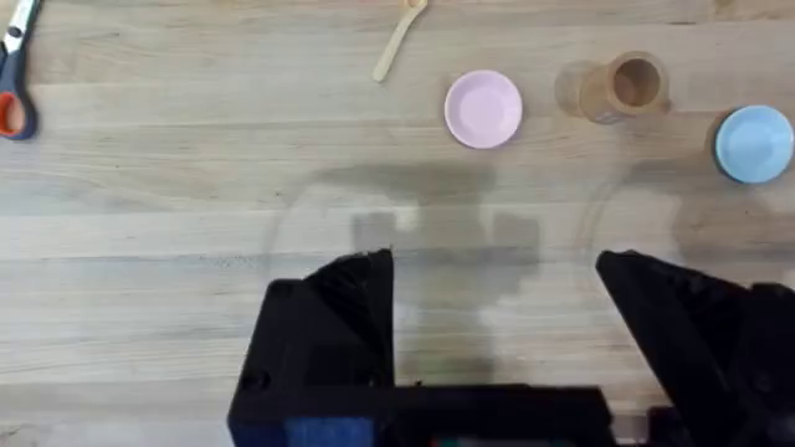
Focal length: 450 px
How far away does the pale wooden spoon at (x=400, y=36) sit from the point where this was shot? Give it in metres. Leave out the unit.
0.467
Do you know how wide the pink plate at (x=483, y=108) is? Give it in metres. Leave out the unit.
0.080
